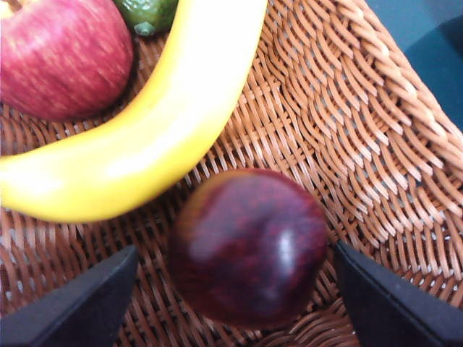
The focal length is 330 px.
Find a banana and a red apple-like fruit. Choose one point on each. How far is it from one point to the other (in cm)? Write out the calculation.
Banana: at (94, 175), depth ~ 12.8 cm
Red apple-like fruit: at (247, 252), depth ~ 10.5 cm
Difference in the image plane ~ 6.3 cm
Depth difference = 12.8 - 10.5 = 2.3 cm
Straight-line distance = sqrt(difference in the image plane**2 + depth difference**2) = sqrt(6.3**2 + 2.3**2) = 6.7 cm
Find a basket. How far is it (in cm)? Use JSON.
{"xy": [335, 112], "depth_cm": 16.1}
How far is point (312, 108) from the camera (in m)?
0.172
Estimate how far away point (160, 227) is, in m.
0.168
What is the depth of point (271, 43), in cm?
18.8
